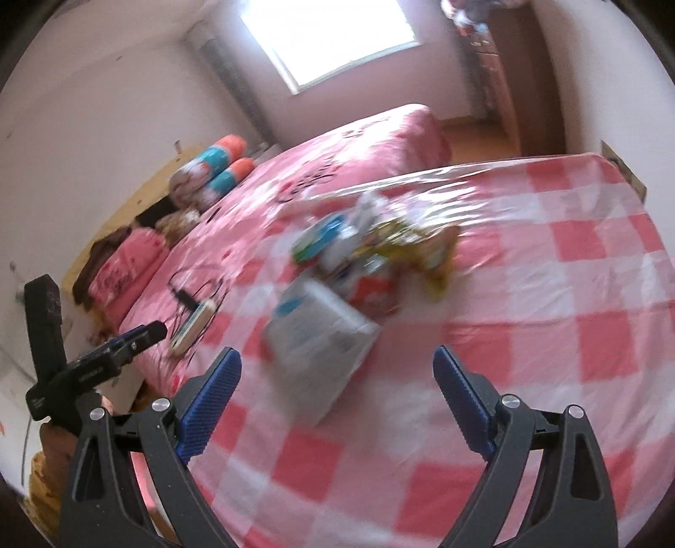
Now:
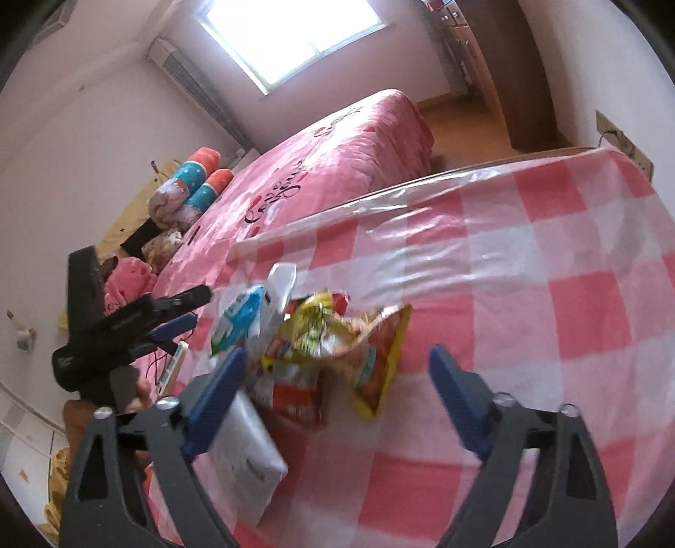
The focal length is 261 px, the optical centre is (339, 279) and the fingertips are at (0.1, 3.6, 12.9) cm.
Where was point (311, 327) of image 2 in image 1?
[395, 232]
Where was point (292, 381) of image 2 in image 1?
[372, 276]
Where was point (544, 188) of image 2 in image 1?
[545, 174]
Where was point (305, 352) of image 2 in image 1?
[396, 241]
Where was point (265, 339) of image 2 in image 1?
[357, 239]
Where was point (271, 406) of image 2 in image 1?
[352, 296]
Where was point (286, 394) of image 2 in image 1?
[369, 285]
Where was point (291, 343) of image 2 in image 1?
[383, 237]
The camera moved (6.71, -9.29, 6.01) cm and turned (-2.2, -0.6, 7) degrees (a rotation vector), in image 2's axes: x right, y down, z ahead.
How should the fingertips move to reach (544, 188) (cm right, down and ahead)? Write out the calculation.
Same point in image 1: (545, 174)
Lens distortion: too large to triangulate
Estimated depth ≈ 16.0 cm
Right of the camera ≈ 17.4 cm
Down from the camera ≈ -7.7 cm
Offset = (right, down, depth) − fingertips = (17.4, -7.7, 16.0) − (0.1, 3.6, 12.9) = (17.3, -11.3, 3.1) cm
Between the fingers? no
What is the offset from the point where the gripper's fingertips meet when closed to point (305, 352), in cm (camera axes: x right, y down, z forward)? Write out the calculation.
Same point in image 1: (396, 241)
Lens distortion: small
Corrected for the turn = (396, 241) rotated by (2.2, 0.6, -7) degrees = (394, 224)
Disparity in y = 224 − 352 = -128 px
Pixels from centre = 224 − 279 = -55 px
Depth = (focal length × move down − pixels from centre × move ahead) / disparity = (261 × (-9.29) − (-55) × 6.01) / (-128) = (-2424.69 − (-330.55)) / (-128) = -2094.14 / (-128) = 16.4 cm
Right of the camera ≈ -2.2 cm
Down from the camera ≈ 4.7 cm
Offset = (right, down, depth) − fingertips = (-2.2, 4.7, 16.4) − (0.1, 3.6, 12.9) = (-2.3, 1.1, 3.5) cm
Between the fingers? no
